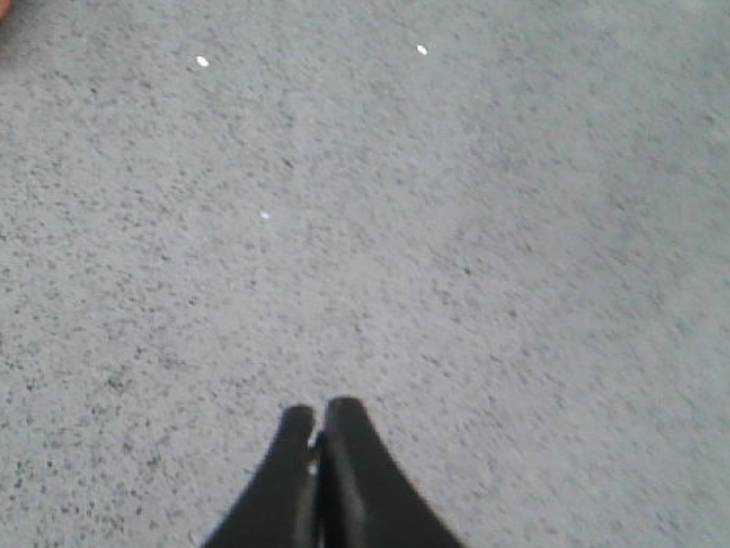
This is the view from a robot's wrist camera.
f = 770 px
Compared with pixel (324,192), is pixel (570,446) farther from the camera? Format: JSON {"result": false}
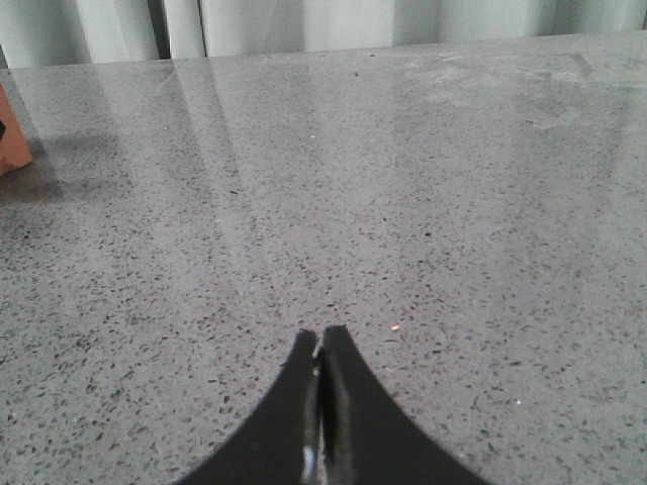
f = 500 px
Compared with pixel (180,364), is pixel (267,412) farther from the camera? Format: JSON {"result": false}
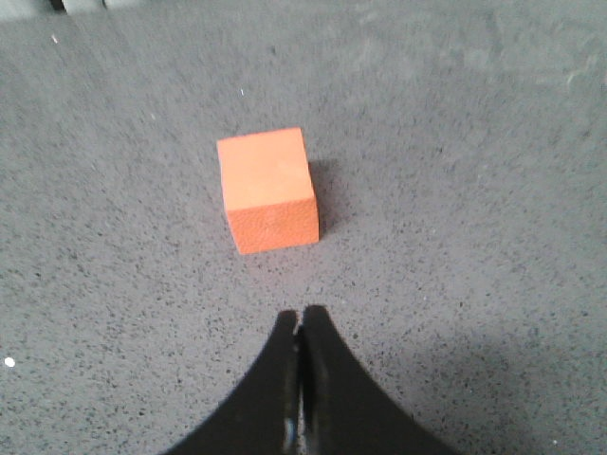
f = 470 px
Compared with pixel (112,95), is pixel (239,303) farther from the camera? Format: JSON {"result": false}
